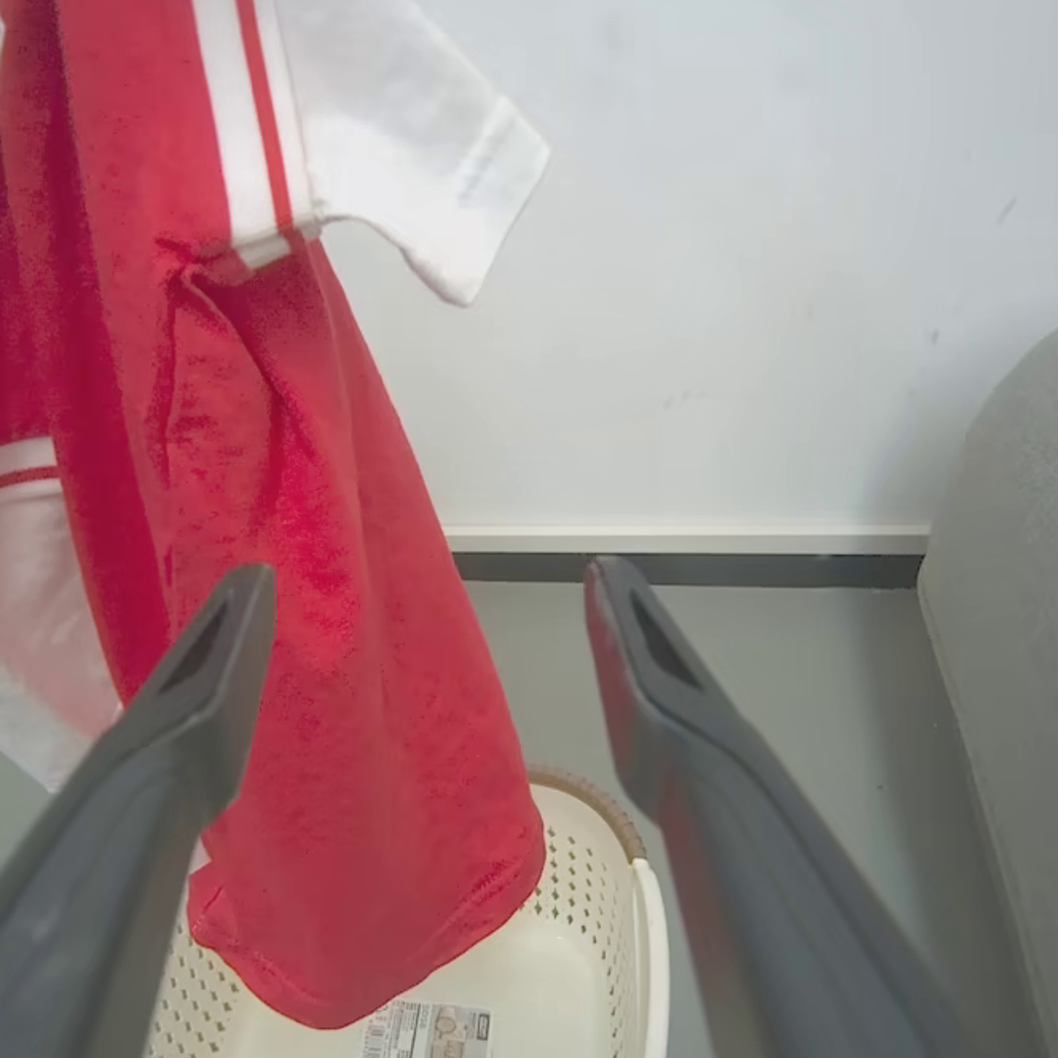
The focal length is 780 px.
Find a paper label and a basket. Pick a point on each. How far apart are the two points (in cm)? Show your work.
Paper label: pixel (424, 1036), depth ≈ 46.3 cm
Basket: pixel (564, 972), depth ≈ 47.6 cm
Offset in the image plane ≈ 9.2 cm
Depth offset = 47.6 - 46.3 = 1.3 cm
Straight-line distance = √(offset in the image plane² + depth offset²) = √(9.2² + 1.3²) = 9.3 cm
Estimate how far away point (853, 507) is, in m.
0.702
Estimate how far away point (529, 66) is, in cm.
54.6
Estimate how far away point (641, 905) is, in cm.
39.8
